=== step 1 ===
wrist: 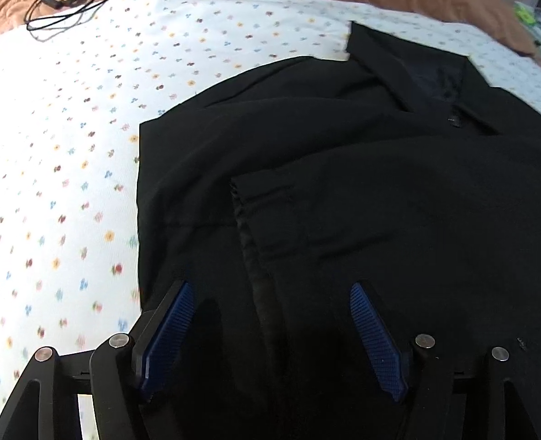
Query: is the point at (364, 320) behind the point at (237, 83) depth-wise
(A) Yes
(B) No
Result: B
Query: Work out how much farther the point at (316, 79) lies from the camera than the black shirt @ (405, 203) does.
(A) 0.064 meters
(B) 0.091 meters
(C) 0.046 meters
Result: C
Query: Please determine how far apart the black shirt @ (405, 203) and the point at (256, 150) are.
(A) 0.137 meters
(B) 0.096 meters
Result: B
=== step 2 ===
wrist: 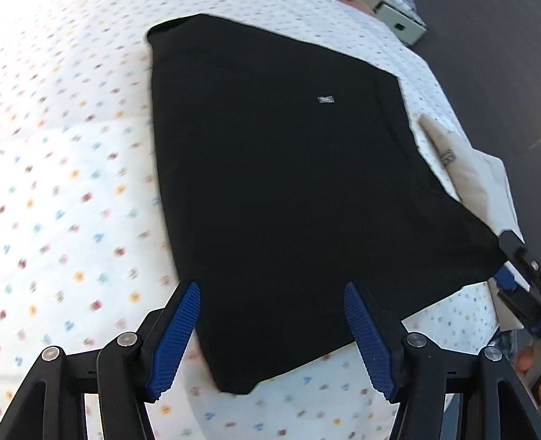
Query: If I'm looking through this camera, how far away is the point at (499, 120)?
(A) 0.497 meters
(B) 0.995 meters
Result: B
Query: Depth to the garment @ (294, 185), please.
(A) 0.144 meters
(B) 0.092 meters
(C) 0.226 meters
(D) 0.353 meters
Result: C
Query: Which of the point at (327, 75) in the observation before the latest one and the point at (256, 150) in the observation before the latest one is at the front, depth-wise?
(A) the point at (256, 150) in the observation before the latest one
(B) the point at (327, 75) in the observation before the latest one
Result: A
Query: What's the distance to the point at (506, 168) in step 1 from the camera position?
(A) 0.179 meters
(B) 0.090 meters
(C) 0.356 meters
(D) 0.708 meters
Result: A
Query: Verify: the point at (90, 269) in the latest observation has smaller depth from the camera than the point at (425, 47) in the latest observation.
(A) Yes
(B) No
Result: A
